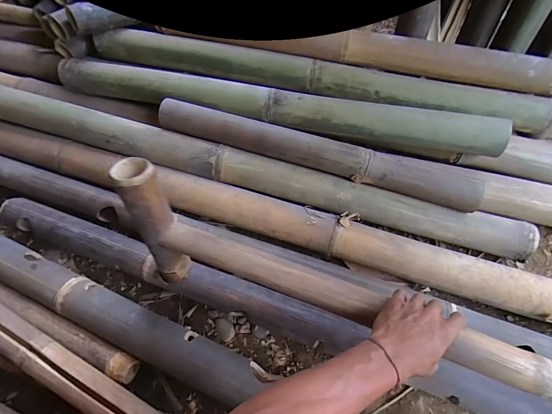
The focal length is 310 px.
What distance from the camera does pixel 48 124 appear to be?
702 mm

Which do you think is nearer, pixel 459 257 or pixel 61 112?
pixel 459 257

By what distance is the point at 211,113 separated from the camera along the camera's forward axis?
0.643 meters

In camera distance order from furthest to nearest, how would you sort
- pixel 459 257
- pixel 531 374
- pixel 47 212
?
pixel 47 212 > pixel 459 257 > pixel 531 374

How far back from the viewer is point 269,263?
45.5 centimetres

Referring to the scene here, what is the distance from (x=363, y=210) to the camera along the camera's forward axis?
0.628 metres

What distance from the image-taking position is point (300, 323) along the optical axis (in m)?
0.534

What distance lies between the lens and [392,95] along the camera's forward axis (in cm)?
67.9

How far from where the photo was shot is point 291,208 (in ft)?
2.051

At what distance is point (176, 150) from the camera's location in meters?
0.663

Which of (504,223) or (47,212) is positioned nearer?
(504,223)

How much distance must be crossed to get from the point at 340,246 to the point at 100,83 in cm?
66.6

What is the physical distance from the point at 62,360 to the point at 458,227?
29.04 inches

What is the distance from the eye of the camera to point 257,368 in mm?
547

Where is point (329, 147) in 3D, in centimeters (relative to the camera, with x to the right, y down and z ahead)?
(10.8, -12.0, 61.4)

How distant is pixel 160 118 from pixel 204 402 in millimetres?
573

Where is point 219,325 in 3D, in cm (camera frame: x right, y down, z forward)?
(-11.0, 23.4, 61.2)

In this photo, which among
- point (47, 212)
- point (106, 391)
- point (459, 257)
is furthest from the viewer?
point (47, 212)

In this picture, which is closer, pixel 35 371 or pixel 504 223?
pixel 35 371

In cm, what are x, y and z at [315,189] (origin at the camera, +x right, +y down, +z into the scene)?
(8.1, -3.6, 62.7)

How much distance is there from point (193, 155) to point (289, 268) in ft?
1.143

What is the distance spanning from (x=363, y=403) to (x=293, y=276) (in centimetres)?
18.2

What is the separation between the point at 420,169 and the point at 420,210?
0.082 metres
